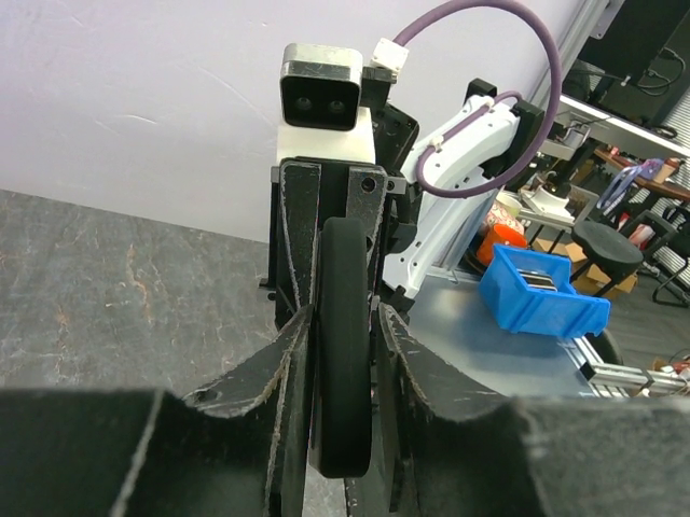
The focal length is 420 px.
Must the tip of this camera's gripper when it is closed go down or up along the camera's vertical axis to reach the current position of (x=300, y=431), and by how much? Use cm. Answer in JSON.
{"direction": "down", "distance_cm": 1.9}

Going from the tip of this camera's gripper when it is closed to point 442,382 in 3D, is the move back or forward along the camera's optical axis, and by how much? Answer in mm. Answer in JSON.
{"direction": "back", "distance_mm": 69}

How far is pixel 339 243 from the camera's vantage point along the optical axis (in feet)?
0.399

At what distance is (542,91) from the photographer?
752 mm

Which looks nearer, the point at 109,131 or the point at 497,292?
the point at 109,131

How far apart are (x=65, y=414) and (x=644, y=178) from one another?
12.274 feet

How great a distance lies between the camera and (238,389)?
77 mm

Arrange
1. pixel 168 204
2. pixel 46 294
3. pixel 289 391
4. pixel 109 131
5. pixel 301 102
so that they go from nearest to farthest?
pixel 289 391 → pixel 301 102 → pixel 46 294 → pixel 109 131 → pixel 168 204

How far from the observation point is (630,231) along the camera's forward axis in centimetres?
278.1

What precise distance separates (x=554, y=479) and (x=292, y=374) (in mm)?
64

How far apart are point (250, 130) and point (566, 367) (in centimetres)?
73.6

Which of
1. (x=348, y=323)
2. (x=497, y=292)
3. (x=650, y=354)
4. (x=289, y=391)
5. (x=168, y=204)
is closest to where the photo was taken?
(x=289, y=391)

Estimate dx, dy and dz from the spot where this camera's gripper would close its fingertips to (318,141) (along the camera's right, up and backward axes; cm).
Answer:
(-1.7, 8.7, -9.4)

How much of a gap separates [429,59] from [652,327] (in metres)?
2.951

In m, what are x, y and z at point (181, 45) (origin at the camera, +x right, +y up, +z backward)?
(-0.263, 0.333, -0.651)

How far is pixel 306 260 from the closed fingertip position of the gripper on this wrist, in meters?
0.079

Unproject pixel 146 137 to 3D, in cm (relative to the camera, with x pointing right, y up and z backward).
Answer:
(-35.3, 21.2, -72.3)

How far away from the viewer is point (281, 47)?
670 mm

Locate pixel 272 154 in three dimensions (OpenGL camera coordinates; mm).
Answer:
(-143, 192, -767)

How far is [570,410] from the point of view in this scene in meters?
0.033

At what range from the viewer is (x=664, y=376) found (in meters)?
0.841

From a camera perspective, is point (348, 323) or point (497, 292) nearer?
point (348, 323)

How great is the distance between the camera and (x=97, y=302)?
0.583 meters

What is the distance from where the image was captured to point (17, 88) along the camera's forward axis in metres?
0.660

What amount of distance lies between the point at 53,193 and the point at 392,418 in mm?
873

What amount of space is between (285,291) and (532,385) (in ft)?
2.070

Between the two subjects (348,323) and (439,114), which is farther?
(439,114)
